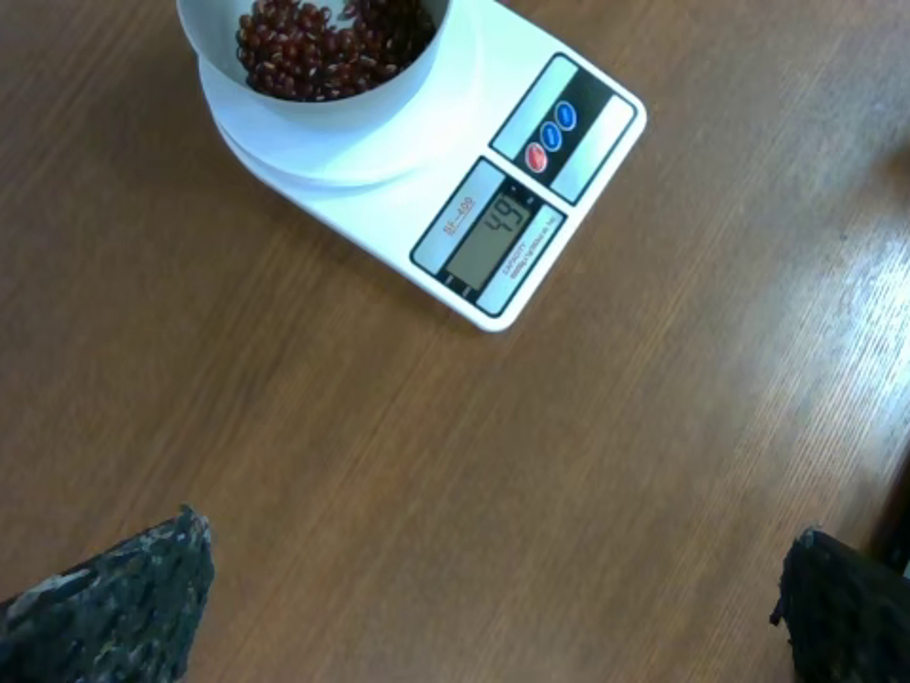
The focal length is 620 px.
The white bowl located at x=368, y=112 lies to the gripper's left.
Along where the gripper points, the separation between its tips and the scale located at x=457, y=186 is 24.9 cm.
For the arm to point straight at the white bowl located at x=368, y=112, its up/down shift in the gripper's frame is 4.3 cm up.
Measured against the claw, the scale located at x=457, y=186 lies left.
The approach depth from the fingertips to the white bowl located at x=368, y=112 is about 22.3 cm.
